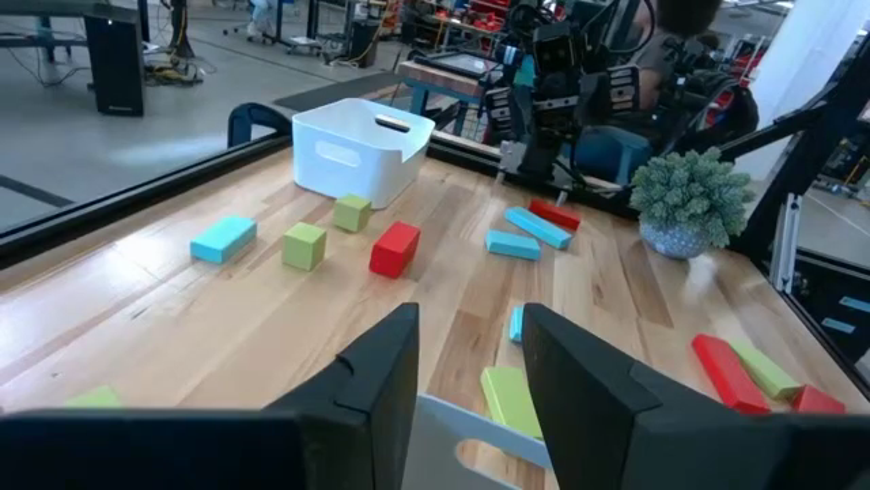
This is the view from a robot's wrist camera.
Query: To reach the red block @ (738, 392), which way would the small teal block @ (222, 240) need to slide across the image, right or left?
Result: Right.
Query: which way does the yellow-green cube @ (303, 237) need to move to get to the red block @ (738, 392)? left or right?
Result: Right.
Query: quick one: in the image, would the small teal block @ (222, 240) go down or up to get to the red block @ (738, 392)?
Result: Down.
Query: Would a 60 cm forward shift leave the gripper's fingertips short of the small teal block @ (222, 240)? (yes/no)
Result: No.
